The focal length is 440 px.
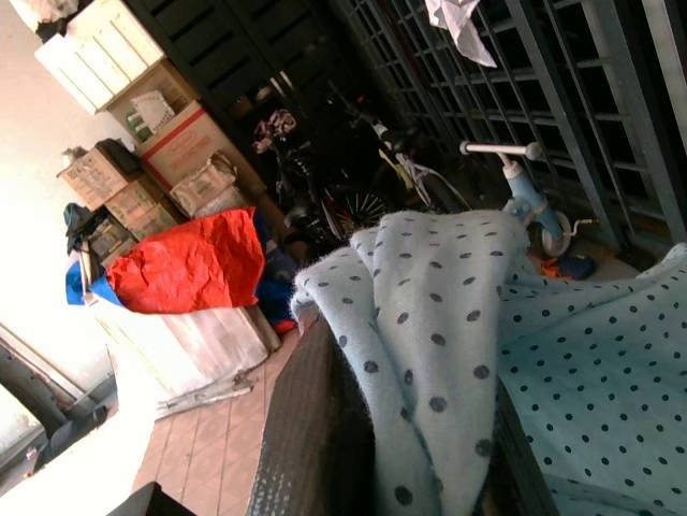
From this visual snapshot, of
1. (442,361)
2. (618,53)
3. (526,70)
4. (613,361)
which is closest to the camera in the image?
(442,361)

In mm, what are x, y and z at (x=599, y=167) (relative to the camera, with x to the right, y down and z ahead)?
(618, -213, 1066)

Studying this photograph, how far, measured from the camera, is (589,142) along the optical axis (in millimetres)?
1041

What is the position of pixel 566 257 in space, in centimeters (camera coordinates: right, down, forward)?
(60.2, 0.8, 119.4)

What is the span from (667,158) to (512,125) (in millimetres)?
450

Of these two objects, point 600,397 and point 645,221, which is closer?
point 600,397

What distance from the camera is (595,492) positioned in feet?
0.369

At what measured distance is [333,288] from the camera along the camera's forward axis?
72mm

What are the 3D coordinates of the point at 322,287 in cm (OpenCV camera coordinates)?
(-0.4, 0.5, 7.3)

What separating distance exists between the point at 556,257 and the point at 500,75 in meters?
0.517

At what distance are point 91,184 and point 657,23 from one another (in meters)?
2.001

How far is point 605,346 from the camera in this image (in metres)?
0.110

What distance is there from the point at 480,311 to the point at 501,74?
4.137ft

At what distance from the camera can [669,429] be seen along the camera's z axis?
0.392ft

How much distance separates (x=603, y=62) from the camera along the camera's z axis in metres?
0.888

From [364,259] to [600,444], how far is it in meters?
0.090

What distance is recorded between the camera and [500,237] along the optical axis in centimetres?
7.8

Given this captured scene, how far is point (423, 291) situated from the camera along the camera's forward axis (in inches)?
2.68

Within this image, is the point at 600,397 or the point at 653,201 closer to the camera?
the point at 600,397

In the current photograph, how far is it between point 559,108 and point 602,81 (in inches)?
3.71

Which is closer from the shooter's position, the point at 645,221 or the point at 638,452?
the point at 638,452

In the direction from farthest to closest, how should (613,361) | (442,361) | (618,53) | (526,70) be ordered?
(526,70) → (618,53) → (613,361) → (442,361)

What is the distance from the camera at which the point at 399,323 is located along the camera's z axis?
0.214ft
